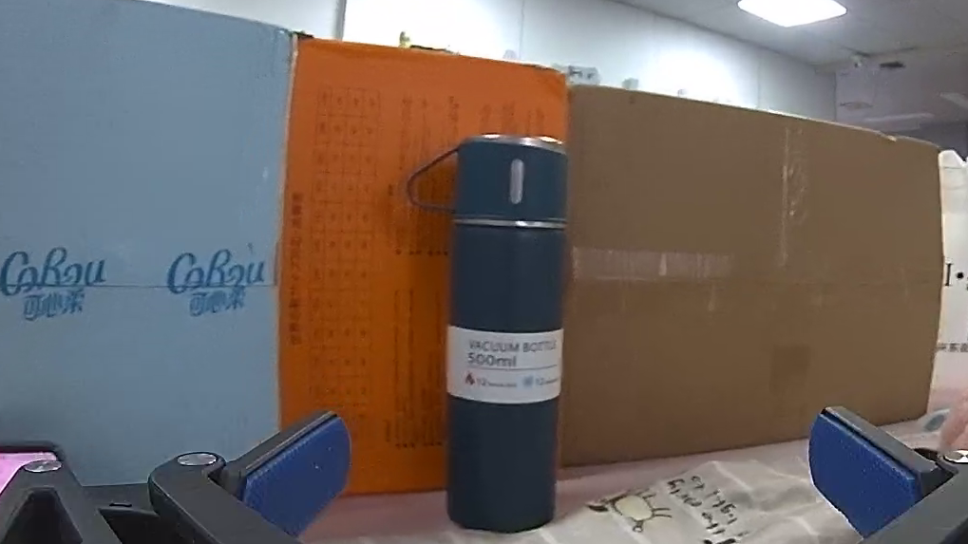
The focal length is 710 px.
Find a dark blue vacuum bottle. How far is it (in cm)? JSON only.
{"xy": [508, 338], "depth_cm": 37.2}
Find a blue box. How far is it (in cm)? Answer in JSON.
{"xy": [40, 234], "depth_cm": 24.4}
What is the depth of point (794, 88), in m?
5.719
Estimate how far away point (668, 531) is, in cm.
36.1
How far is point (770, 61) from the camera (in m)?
5.577
